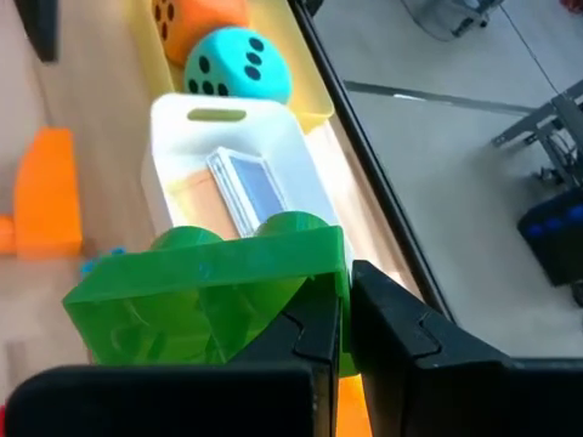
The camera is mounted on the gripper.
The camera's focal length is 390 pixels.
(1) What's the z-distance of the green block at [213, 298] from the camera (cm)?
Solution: Roughly 9.1 centimetres.
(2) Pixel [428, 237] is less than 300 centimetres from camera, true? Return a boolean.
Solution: True
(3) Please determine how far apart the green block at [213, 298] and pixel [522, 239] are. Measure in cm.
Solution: Around 277.3 centimetres.
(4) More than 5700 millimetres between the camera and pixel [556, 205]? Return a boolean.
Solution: False
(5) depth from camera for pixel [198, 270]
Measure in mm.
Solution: 94 millimetres.
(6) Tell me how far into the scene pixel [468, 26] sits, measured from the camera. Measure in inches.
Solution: Roughly 141.7 inches.
